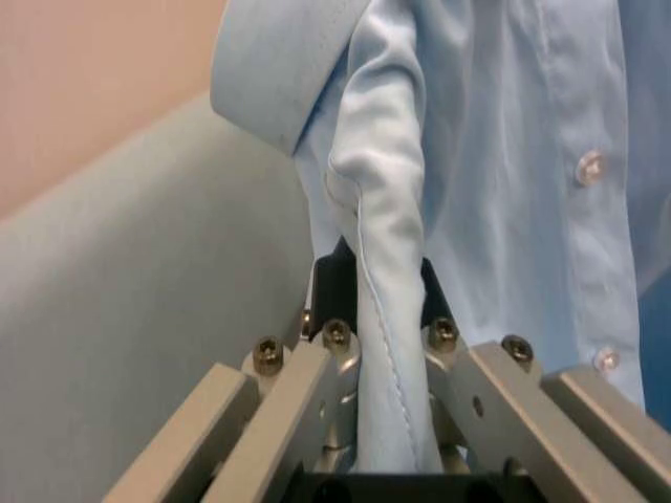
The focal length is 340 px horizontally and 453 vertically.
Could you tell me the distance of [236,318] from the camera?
570mm

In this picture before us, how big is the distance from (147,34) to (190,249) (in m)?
0.292

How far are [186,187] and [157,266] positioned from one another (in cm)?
9.4

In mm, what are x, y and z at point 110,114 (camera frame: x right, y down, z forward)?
(-333, -157, 510)

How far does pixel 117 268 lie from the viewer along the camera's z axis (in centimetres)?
39.4

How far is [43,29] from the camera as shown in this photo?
424mm

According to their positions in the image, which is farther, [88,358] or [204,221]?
[204,221]

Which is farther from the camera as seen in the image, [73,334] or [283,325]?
[283,325]

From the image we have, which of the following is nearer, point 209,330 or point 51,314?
point 51,314

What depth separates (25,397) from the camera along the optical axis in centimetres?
31.9

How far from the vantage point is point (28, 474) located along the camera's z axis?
0.322 m

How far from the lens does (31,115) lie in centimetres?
42.1

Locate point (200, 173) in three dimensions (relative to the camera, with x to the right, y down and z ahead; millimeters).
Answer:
(-192, -89, 500)

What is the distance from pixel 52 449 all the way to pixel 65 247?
0.153 metres

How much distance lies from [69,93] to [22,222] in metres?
0.174

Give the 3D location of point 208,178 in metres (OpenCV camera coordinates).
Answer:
(-0.185, -0.084, 0.510)

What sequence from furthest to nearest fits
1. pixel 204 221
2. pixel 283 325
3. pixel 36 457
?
pixel 283 325 → pixel 204 221 → pixel 36 457

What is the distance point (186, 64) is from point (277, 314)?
0.394 meters

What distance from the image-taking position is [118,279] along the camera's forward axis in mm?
395

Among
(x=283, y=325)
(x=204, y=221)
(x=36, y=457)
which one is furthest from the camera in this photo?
(x=283, y=325)

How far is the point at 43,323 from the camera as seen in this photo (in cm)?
33.2

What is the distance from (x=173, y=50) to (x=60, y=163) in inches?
9.74

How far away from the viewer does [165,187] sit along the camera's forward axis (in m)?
0.452
